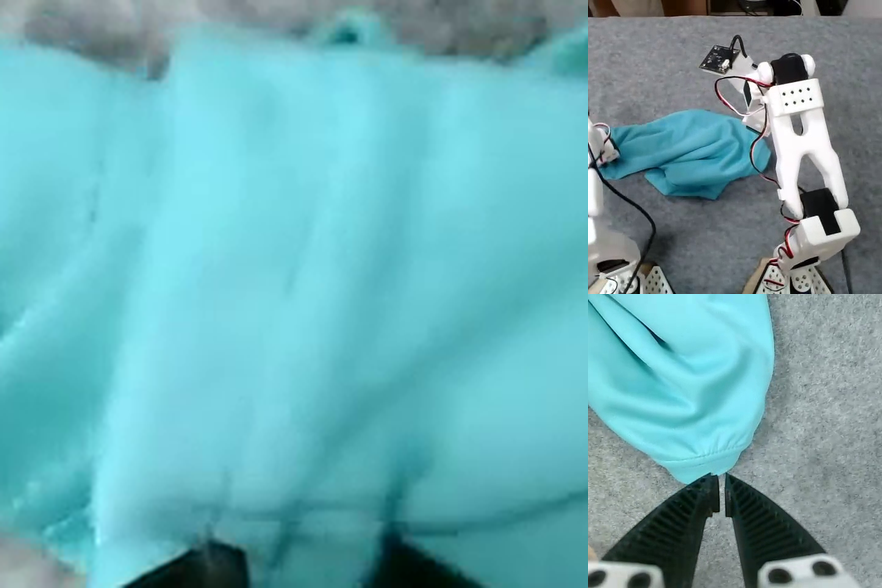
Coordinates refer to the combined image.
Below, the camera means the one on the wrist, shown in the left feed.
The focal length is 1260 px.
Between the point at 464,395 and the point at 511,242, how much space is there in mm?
14

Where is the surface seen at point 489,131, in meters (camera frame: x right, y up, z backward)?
(0.016, 0.013, -0.102)

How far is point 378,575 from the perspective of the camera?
0.378 ft

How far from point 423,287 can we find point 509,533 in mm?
27

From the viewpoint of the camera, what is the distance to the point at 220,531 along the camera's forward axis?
0.370 feet

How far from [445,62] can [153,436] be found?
40mm

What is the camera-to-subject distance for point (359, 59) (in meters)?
0.103

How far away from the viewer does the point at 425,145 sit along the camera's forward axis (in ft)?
0.336

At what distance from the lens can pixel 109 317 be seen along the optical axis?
106mm

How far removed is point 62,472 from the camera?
0.367 ft

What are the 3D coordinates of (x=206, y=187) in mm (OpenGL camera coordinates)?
(-7, 9, -104)

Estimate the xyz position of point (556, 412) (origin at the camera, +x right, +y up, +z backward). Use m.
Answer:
(0.023, -0.010, -0.110)

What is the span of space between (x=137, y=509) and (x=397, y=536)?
0.96 inches

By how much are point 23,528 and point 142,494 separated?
13 millimetres

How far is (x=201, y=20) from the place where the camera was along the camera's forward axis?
108 millimetres

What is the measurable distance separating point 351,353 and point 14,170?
0.032m

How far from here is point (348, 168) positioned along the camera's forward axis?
103 mm

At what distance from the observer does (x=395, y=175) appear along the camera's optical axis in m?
0.103
